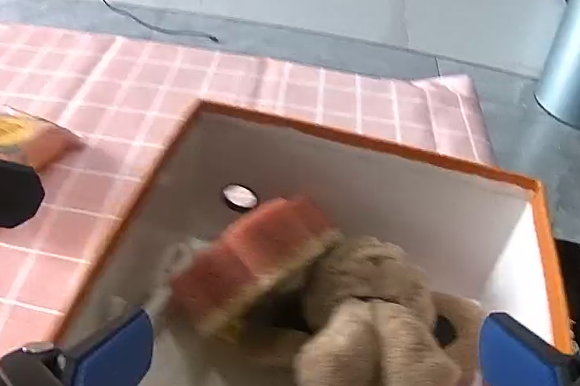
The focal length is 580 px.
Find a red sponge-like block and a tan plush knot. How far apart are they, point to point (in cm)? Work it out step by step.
Red sponge-like block: pixel (258, 260), depth ≈ 25.4 cm
Tan plush knot: pixel (382, 326), depth ≈ 24.2 cm
Difference across the image ≈ 6.0 cm
Depth difference = 25.4 - 24.2 = 1.2 cm
Total distance = √(difference across the image² + depth difference²) = √(6.0² + 1.2²) = 6.1 cm
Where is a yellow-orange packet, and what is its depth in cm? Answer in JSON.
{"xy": [17, 137], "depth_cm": 39.7}
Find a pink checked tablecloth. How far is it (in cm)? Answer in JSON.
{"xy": [33, 93], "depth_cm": 51.0}
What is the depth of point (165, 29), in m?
1.540
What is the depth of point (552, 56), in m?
1.473
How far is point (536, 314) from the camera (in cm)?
27.6
